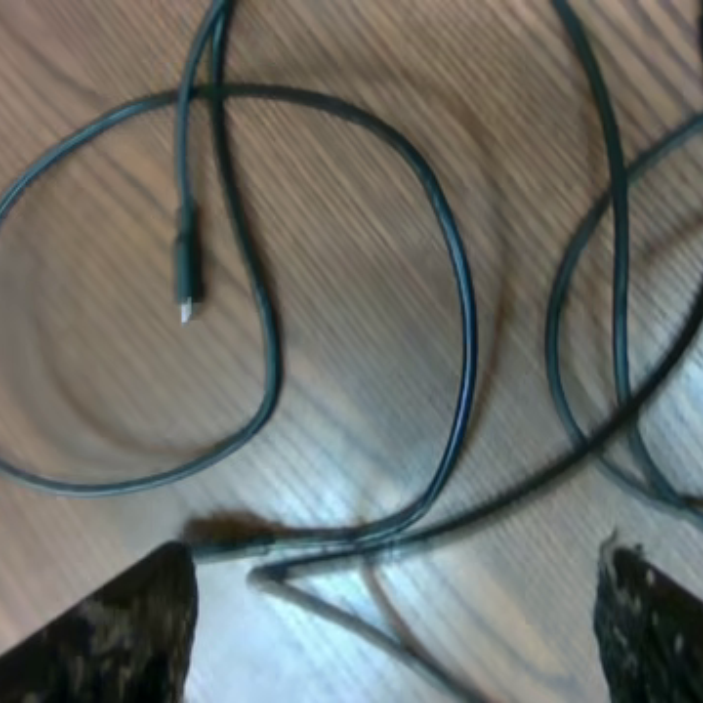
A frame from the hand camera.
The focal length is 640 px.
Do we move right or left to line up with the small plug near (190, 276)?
left
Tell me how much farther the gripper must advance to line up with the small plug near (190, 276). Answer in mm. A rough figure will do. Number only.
147
